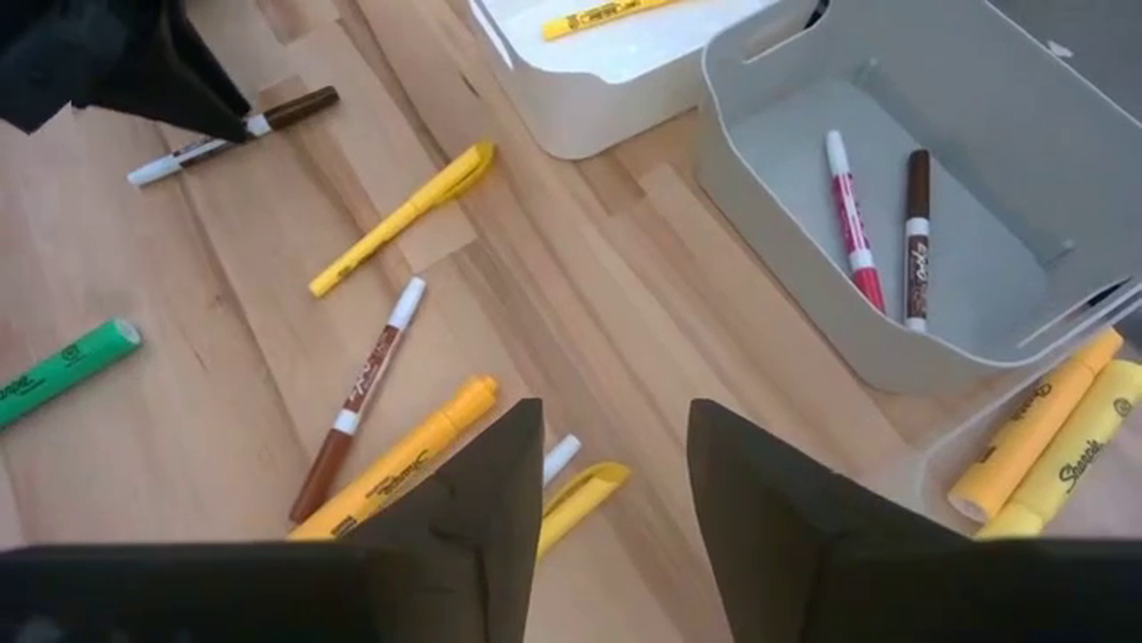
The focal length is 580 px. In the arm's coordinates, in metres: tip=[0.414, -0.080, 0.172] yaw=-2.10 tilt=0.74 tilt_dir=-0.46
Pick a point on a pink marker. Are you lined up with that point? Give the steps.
Pink marker: pixel (848, 213)
Going straight down, the gripper lands at: (613, 504)
Gap right in the picture ~ 0.133 m
Gap up in the picture ~ 0.151 m
Picture right, in the arm's axes = (cos(yaw), sin(yaw)) = (cos(-2.10), sin(-2.10)) = (-0.505, -0.863)
Picture up, in the arm's axes = (-sin(yaw), cos(yaw)) = (0.863, -0.505)
Move = gap right * picture right + gap up * picture up = 0.133 * (-0.505, -0.863) + 0.151 * (0.863, -0.505) = (0.063, -0.191) m
Target = tip + move = (0.414, -0.080) + (0.063, -0.191) = (0.477, -0.271) m
Distance to move = sqrt(0.063**2 + (-0.191)**2) = 0.201 m
Lined up (within 0.02 m)? 0.201 >= 0.02, so no
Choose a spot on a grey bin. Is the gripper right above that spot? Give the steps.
Grey bin: pixel (1000, 197)
Going straight down, the gripper lands at: (613, 504)
Gap right in the picture ~ 0.215 m
Gap up in the picture ~ 0.158 m
Picture right, in the arm's axes = (cos(yaw), sin(yaw)) = (cos(-2.10), sin(-2.10)) = (-0.505, -0.863)
Picture up, in the arm's axes = (-sin(yaw), cos(yaw)) = (0.863, -0.505)
Move = gap right * picture right + gap up * picture up = 0.215 * (-0.505, -0.863) + 0.158 * (0.863, -0.505) = (0.028, -0.265) m
Target = tip + move = (0.414, -0.080) + (0.028, -0.265) = (0.442, -0.345) m
Distance to move = sqrt(0.028**2 + (-0.265)**2) = 0.266 m
Lined up (within 0.02 m)? 0.266 >= 0.02, so no
